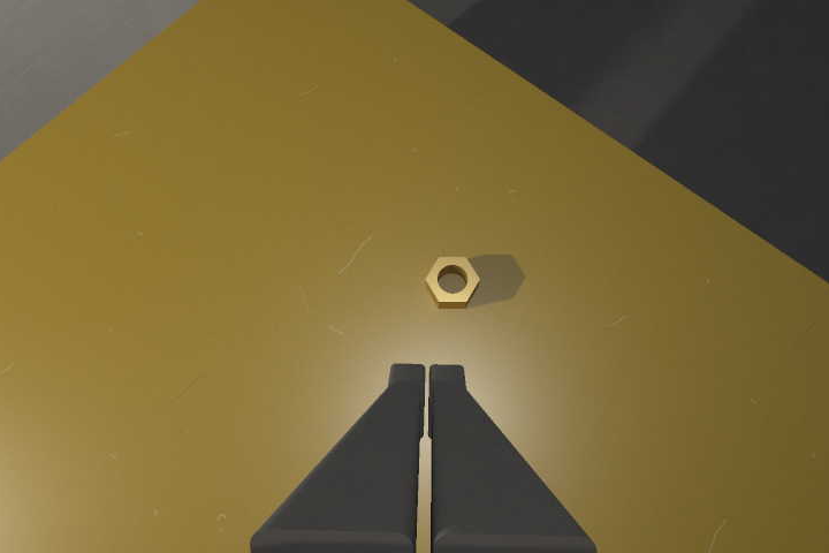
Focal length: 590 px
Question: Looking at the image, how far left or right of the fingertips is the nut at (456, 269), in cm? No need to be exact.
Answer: Right: 2 cm

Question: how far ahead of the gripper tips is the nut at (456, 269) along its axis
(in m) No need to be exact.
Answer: Approx. 0.26 m

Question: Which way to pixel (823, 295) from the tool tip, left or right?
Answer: Right

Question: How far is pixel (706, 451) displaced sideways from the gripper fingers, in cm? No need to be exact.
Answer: Right: 18 cm

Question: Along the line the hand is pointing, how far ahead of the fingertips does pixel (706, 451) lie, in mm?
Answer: Approx. 193 mm

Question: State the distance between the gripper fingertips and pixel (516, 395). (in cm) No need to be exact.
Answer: Approx. 25 cm

